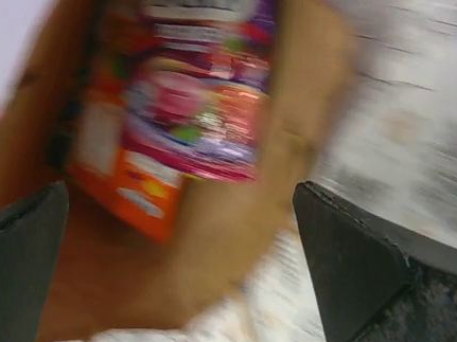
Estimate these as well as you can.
Q1. Would pulling the purple pouch seen at x=200, y=88 toward the orange pouch seen at x=118, y=159 mean dragging it to the left in the image?
A1. Yes

Q2. If you average the pixel positions of the orange pouch seen at x=118, y=159 and the purple pouch seen at x=200, y=88, is the result to the right or left of the purple pouch seen at x=200, y=88?
A2. Left

